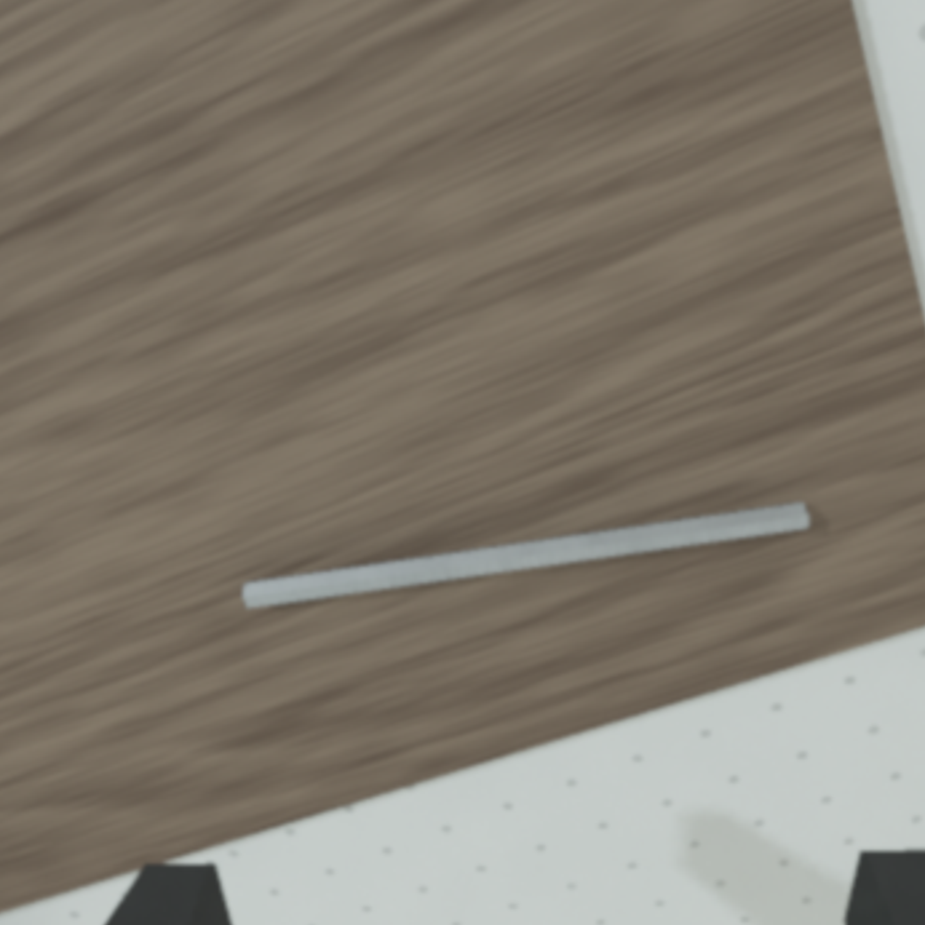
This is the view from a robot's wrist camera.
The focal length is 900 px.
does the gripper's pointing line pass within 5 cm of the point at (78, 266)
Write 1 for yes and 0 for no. 0
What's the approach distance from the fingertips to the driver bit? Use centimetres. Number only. 4.5
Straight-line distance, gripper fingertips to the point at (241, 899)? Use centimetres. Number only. 10.7
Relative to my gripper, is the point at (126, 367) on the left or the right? left
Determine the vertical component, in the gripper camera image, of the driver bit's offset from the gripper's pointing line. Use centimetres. up 1.0
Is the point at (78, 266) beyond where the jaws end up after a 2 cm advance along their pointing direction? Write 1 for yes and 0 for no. 1
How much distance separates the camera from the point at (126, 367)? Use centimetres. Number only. 11.6
